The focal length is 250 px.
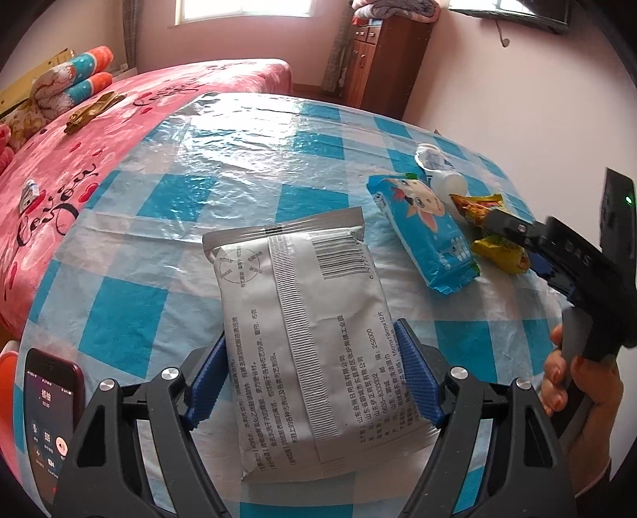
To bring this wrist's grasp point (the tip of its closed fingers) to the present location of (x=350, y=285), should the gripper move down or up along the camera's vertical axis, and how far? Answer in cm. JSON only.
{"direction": "up", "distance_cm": 2.3}

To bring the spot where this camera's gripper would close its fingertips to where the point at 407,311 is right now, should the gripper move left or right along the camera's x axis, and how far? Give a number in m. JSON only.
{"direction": "right", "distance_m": 0.060}

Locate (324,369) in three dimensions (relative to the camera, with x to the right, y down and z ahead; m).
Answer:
(0.004, 0.043, 0.090)

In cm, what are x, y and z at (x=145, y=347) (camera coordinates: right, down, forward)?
(-9.3, 4.8, 10.4)

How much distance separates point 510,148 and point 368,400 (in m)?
0.863

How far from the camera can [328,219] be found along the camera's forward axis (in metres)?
0.132

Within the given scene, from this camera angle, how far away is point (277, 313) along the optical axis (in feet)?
0.327

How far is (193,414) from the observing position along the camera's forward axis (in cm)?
5.8

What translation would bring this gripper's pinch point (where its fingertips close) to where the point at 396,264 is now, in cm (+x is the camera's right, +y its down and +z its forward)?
(5.9, -3.2, 3.7)

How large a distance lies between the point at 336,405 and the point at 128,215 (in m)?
0.194

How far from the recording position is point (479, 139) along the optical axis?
685 millimetres

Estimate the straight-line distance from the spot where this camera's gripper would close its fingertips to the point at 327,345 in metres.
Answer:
0.036

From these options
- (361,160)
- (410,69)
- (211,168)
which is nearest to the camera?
(211,168)

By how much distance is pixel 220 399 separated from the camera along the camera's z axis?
10.0 centimetres

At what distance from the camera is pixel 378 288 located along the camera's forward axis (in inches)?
4.46

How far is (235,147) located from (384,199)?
159 mm

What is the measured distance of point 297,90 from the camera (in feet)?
6.738

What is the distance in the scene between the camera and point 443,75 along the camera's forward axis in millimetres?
838

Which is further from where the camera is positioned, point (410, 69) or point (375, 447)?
point (410, 69)

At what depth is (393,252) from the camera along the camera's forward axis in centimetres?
17.4

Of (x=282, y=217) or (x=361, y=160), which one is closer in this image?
(x=282, y=217)

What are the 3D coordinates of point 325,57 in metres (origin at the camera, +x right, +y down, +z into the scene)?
(0.110, -2.011, 1.811)

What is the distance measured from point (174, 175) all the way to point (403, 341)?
0.216 meters

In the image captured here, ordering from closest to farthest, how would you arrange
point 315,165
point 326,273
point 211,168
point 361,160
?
point 326,273, point 211,168, point 315,165, point 361,160

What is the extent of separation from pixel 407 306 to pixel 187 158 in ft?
0.760

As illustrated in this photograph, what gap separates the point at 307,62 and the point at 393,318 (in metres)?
2.646
